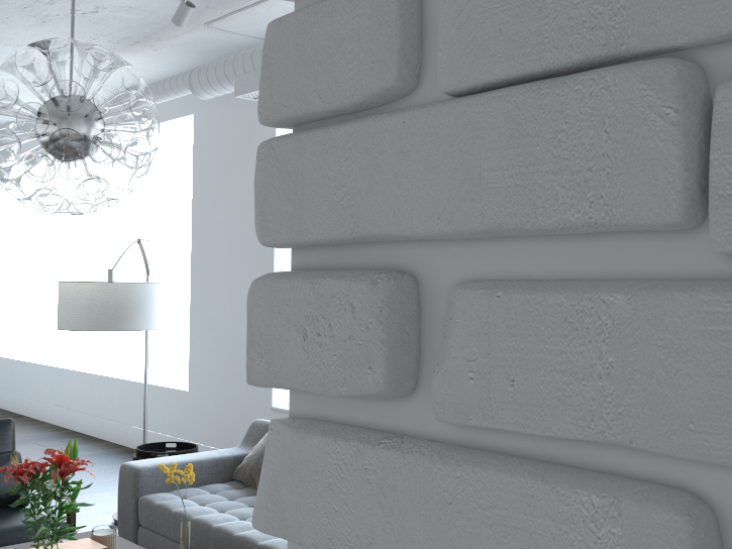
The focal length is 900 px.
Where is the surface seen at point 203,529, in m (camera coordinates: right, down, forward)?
(-0.73, 1.14, 4.03)

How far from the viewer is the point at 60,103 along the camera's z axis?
255 centimetres

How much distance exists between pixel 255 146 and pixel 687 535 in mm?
6509

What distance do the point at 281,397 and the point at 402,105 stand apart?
20.3 feet

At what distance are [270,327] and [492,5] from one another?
0.66 feet

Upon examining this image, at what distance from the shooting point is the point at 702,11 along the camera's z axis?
12.3 inches

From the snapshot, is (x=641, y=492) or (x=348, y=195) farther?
(x=348, y=195)

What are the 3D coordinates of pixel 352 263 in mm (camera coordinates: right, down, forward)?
(-7, -6, 467)

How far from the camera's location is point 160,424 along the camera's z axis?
766cm

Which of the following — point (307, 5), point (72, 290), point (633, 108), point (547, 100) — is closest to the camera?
point (633, 108)

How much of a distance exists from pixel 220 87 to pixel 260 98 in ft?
18.1

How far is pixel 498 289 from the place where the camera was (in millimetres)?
381

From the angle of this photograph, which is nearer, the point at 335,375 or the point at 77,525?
the point at 335,375

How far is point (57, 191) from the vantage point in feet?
8.81

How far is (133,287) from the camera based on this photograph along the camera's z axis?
3.70 m

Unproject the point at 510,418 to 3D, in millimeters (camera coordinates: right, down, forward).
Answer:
(60, 59, 374)

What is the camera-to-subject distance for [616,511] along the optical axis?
0.33 metres

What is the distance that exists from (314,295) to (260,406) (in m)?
6.22

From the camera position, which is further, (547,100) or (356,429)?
(356,429)

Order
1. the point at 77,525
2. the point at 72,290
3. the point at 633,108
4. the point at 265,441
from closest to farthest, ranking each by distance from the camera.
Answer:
the point at 633,108 < the point at 72,290 < the point at 265,441 < the point at 77,525

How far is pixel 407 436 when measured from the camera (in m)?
0.43

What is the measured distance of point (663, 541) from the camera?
316 millimetres

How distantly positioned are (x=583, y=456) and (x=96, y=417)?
28.6 ft
